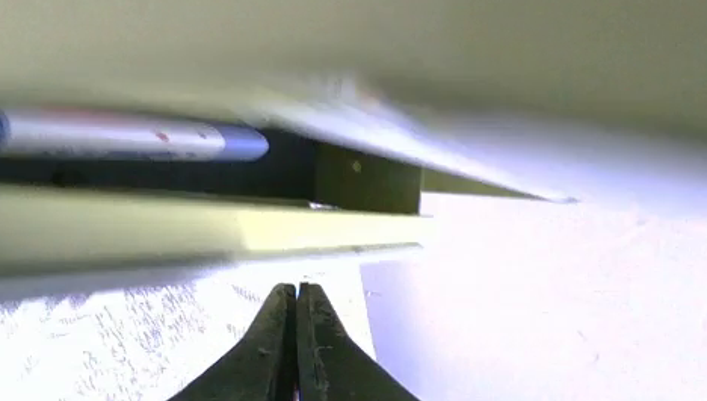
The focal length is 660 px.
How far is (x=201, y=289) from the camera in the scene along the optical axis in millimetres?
269

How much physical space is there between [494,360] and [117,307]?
0.320m

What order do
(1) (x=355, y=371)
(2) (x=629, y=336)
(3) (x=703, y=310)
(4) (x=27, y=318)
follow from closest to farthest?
(1) (x=355, y=371) → (4) (x=27, y=318) → (3) (x=703, y=310) → (2) (x=629, y=336)

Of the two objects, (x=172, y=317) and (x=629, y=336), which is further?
(x=629, y=336)

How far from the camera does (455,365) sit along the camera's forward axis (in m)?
0.490

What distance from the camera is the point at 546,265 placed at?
0.411 meters

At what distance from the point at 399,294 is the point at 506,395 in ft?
0.387

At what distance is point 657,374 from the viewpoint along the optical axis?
431 mm

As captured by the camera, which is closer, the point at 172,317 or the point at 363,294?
the point at 172,317

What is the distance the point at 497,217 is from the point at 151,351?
0.768 ft

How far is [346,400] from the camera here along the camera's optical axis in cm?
8.1

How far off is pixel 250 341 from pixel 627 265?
0.338 metres

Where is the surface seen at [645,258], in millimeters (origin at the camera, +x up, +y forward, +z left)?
(-33, 386, -166)

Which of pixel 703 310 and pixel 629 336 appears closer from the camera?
pixel 703 310

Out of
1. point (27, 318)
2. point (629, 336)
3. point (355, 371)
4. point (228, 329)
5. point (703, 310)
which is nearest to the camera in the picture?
point (355, 371)

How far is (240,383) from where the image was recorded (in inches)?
3.41

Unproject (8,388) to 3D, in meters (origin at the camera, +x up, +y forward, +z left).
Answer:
(-0.055, 0.182, 0.101)

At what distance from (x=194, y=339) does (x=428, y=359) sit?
0.266m

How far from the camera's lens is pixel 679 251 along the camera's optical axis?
37.7 centimetres

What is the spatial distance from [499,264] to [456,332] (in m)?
0.073

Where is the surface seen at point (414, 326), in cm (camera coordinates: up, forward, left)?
(-9.1, 47.7, -4.3)

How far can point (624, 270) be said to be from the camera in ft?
1.297

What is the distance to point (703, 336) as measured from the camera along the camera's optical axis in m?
0.403
